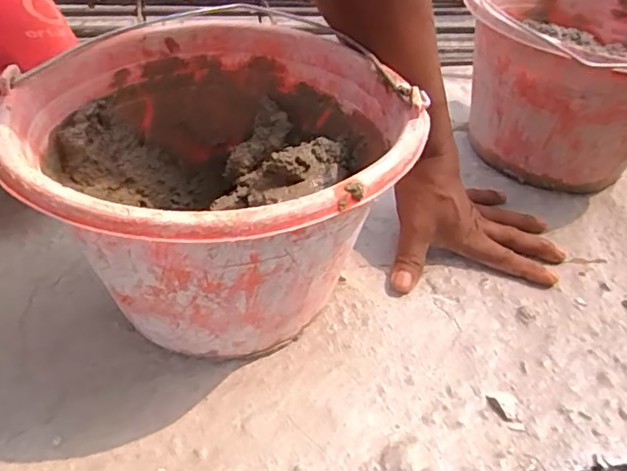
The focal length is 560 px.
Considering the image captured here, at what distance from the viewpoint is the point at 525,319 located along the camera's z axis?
436 mm

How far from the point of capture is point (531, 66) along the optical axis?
1.625ft

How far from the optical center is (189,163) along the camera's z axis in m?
0.46

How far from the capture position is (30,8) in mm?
445

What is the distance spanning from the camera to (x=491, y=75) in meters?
0.54

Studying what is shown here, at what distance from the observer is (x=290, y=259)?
314 mm

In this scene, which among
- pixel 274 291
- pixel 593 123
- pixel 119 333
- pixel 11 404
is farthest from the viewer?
pixel 593 123

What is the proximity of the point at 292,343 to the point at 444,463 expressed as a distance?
129mm

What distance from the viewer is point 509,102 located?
20.93 inches

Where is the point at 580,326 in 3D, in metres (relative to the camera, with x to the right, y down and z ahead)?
(0.206, 0.070, 0.433)

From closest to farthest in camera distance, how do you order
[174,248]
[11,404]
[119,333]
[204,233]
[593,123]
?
[204,233]
[174,248]
[11,404]
[119,333]
[593,123]

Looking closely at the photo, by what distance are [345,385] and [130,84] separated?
27.5 centimetres

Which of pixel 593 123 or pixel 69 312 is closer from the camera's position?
pixel 69 312

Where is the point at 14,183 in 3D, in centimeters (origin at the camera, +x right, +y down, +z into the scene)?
(-14.8, -2.6, 28.0)

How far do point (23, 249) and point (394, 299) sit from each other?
311 mm

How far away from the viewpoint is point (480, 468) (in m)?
0.34

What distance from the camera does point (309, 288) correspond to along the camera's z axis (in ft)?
1.17

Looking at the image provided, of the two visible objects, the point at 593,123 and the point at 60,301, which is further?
the point at 593,123

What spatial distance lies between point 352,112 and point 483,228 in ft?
0.52

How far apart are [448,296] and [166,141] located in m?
0.26

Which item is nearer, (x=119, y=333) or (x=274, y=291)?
(x=274, y=291)

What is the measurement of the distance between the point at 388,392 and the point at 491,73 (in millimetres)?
332

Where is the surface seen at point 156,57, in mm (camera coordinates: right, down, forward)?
(-121, -138, 431)
